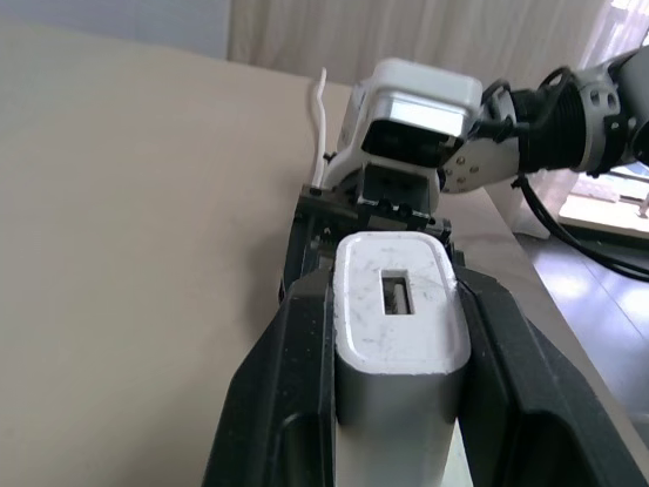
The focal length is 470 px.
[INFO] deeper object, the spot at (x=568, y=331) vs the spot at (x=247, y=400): the spot at (x=568, y=331)
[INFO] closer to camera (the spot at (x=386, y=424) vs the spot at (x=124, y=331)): the spot at (x=386, y=424)
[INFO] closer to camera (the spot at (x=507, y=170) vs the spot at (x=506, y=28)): the spot at (x=507, y=170)
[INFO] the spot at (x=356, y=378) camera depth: 7.2 cm
